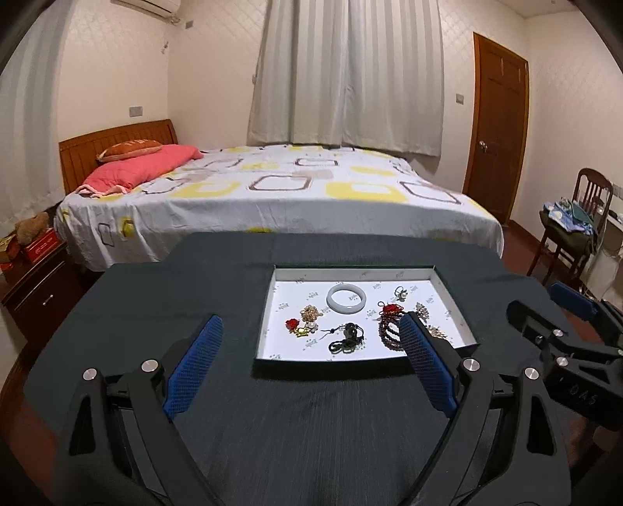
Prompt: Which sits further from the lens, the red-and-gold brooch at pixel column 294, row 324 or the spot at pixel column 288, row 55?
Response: The spot at pixel column 288, row 55.

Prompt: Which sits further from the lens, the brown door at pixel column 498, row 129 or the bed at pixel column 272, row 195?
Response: The brown door.

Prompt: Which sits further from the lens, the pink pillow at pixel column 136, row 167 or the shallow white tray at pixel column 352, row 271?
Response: The pink pillow.

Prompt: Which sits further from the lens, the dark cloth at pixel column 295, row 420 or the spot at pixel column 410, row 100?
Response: The spot at pixel column 410, row 100.

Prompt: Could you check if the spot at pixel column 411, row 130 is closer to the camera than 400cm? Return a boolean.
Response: True

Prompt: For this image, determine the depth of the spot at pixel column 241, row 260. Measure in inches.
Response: Approximately 21.0in.

